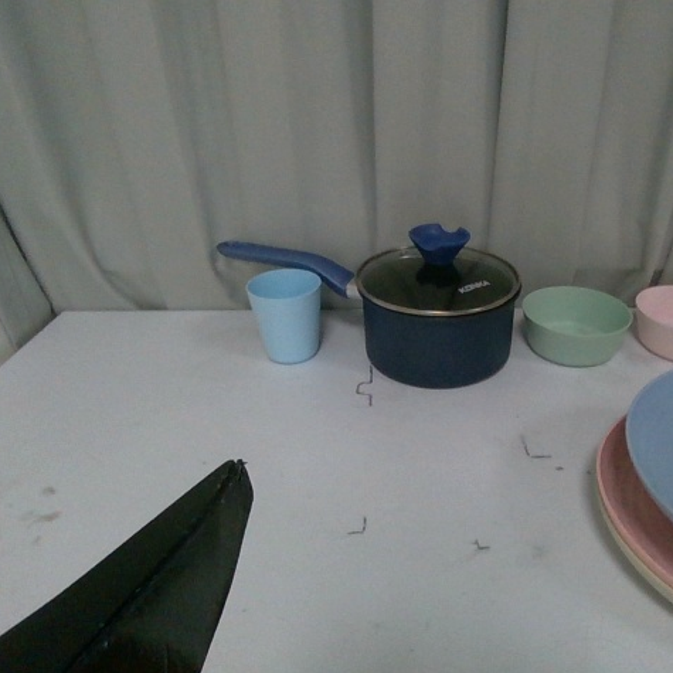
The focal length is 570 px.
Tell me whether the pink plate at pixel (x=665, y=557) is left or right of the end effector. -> Right
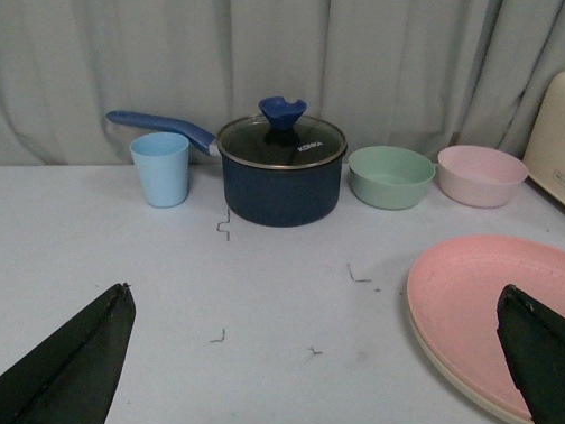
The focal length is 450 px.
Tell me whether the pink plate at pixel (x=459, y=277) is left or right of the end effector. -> Right
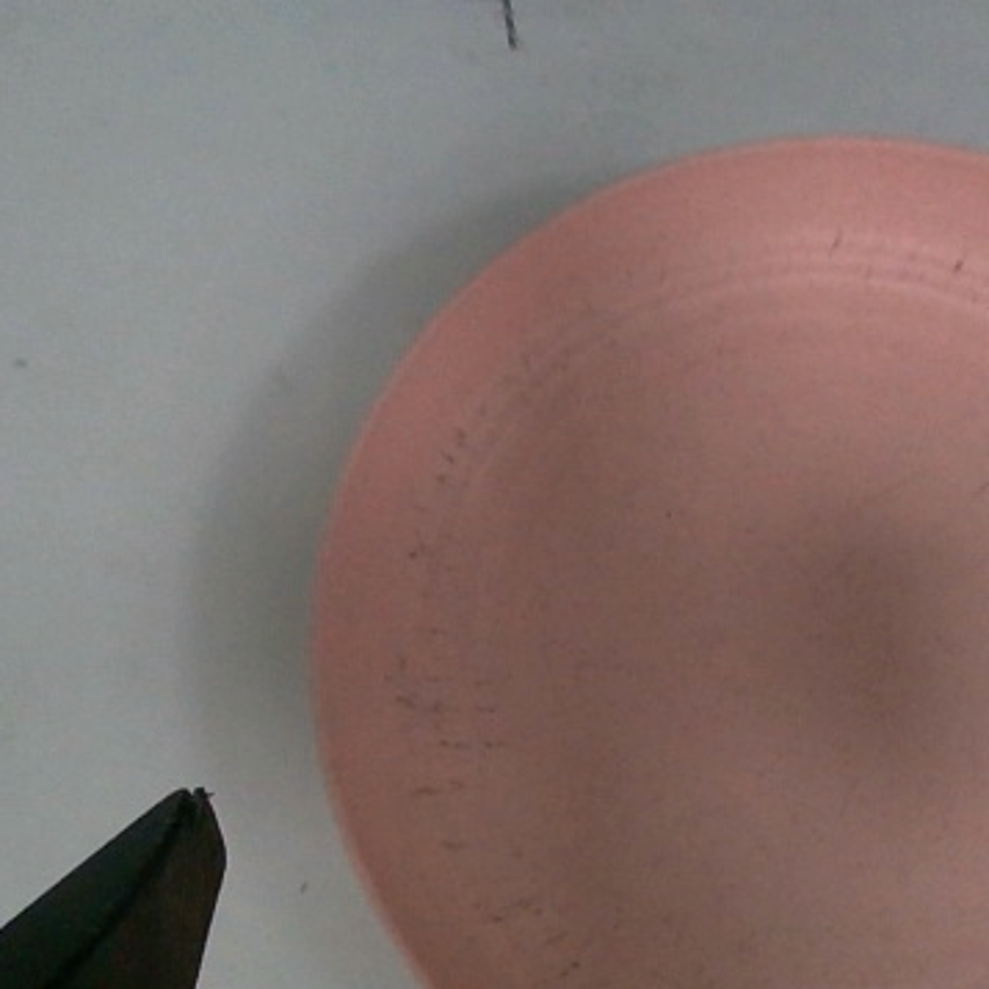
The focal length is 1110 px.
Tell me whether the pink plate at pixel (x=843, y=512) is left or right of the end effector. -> Right
